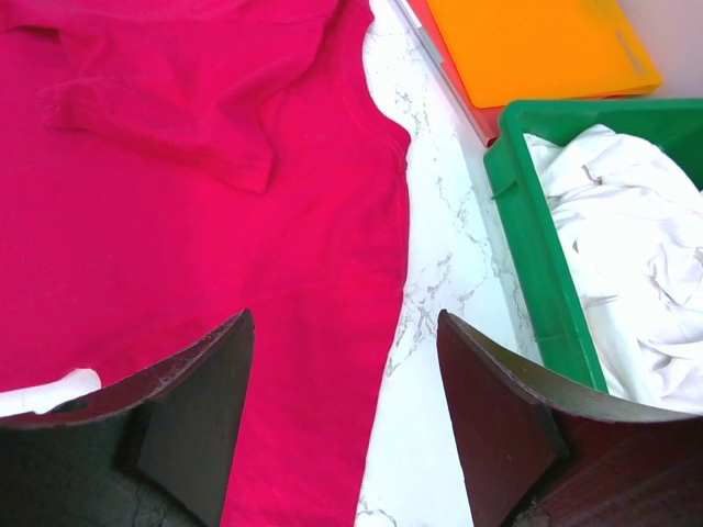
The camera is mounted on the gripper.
Query: Distance of the green tray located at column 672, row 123 from the lens? Round it.
Result: 41 centimetres
Query: can u tell if the red cloth located at column 130, row 251 is left or right of gripper
Result: left
Query: does the gripper need to shift left to line up with the green tray
Result: no
